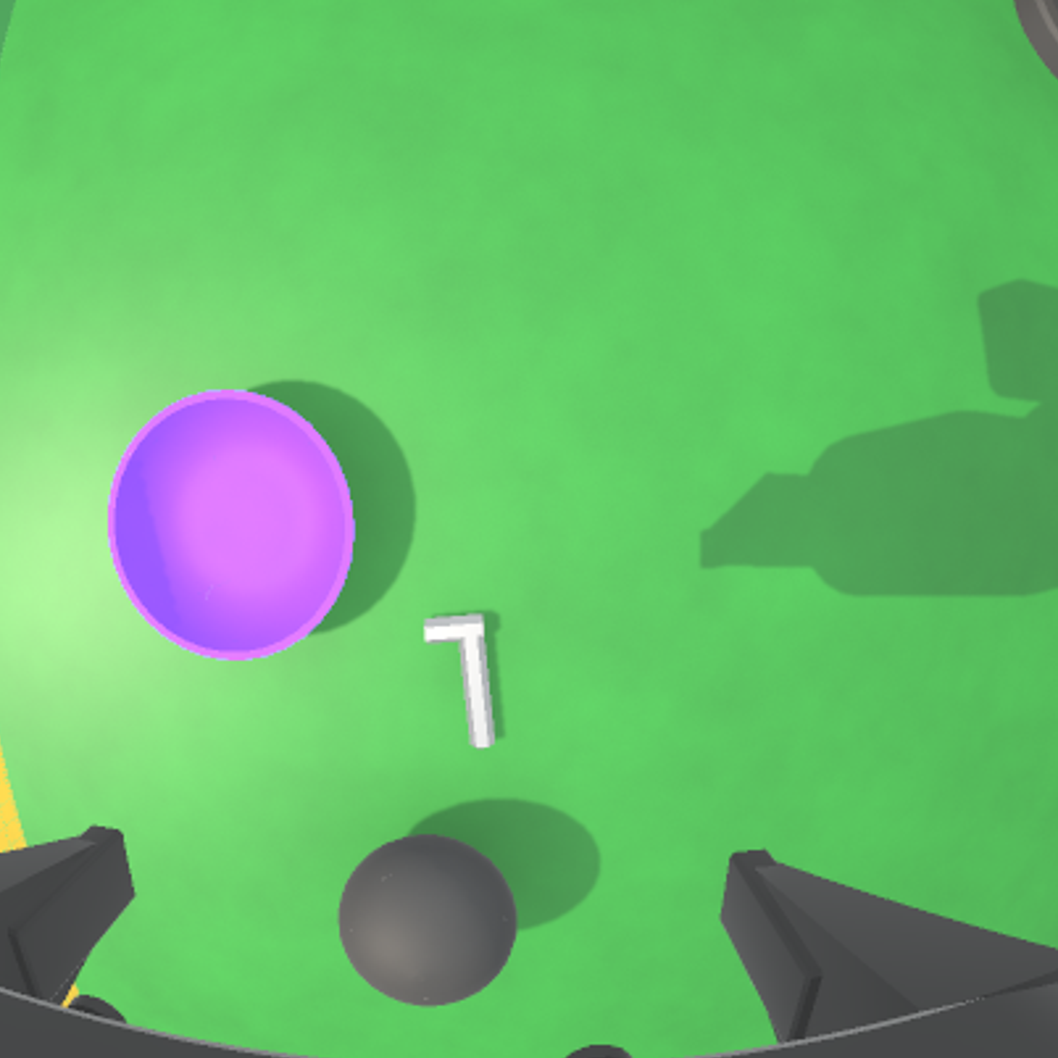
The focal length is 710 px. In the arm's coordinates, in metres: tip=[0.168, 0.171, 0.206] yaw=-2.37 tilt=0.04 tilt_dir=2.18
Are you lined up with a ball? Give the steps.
Ball: pixel (427, 919)
Where the gripper would land: (464, 625)
Gap right in the picture ≈ -0.010 m
Gap up in the picture ≈ -0.089 m
Picture right, in the arm's axes = (cos(yaw), sin(yaw)) = (cos(-2.37), sin(-2.37)) = (-0.717, -0.697)
Picture up, in the arm's axes = (-sin(yaw), cos(yaw)) = (0.697, -0.717)
Move = gap right × picture right + gap up × picture up = -0.010 × (-0.717, -0.697) + (-0.089) × (0.697, -0.717) = (-0.055, 0.071) m
Target = tip + move = (0.168, 0.171) + (-0.055, 0.071) = (0.113, 0.242) m
Length of the move = √((-0.055)² + 0.071²) = 0.090 m
Lined up (within 0.02 m)? 0.090 ≥ 0.02, so no
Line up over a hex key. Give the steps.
Hex key: pixel (469, 667)
Where the gripper would land: (464, 625)
Gap right in the picture ≈ 0.002 m
Gap up in the picture ≈ -0.016 m
Picture right, in the arm's axes = (cos(yaw), sin(yaw)) = (cos(-2.37), sin(-2.37)) = (-0.717, -0.697)
Picture up, in the arm's axes = (-sin(yaw), cos(yaw)) = (0.697, -0.717)
Move = gap right × picture right + gap up × picture up = 0.002 × (-0.717, -0.697) + (-0.016) × (0.697, -0.717) = (-0.013, 0.010) m
Target = tip + move = (0.168, 0.171) + (-0.013, 0.010) = (0.155, 0.181) m
Length of the move = √((-0.013)² + 0.010²) = 0.016 m
Lined up to begin with (within 0.02 m)? 0.016 < 0.02, so yes
